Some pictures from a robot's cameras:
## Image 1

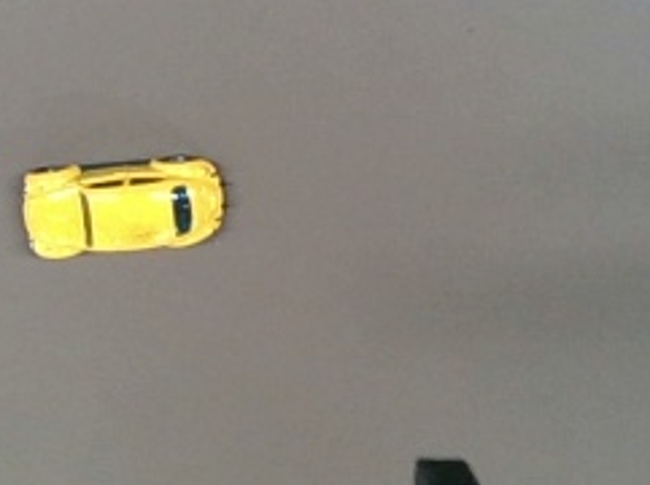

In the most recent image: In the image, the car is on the left.
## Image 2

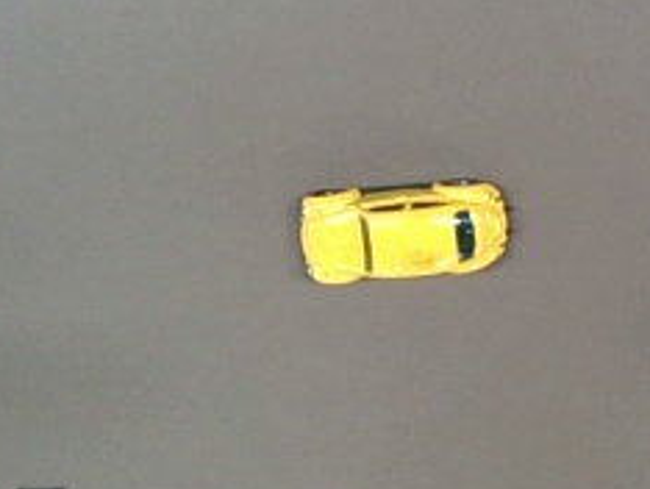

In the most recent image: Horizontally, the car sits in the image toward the right.
